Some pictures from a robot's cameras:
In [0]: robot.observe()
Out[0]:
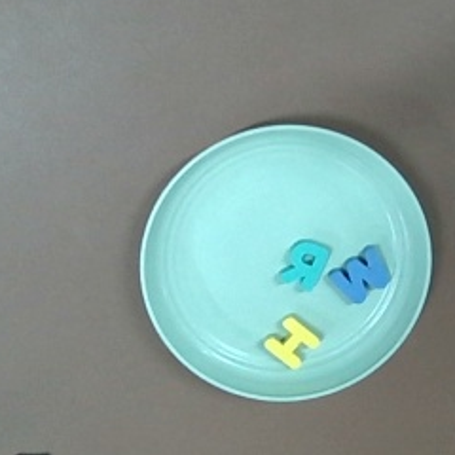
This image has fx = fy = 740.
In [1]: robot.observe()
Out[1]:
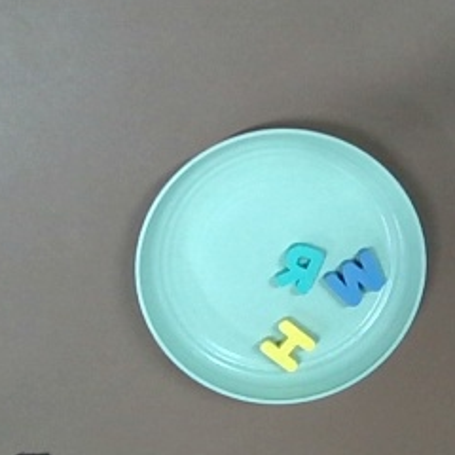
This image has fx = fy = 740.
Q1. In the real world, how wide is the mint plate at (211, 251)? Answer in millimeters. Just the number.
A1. 199

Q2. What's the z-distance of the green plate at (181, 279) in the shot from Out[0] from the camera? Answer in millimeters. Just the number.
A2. 516

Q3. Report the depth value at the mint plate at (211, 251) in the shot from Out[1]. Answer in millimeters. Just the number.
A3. 517

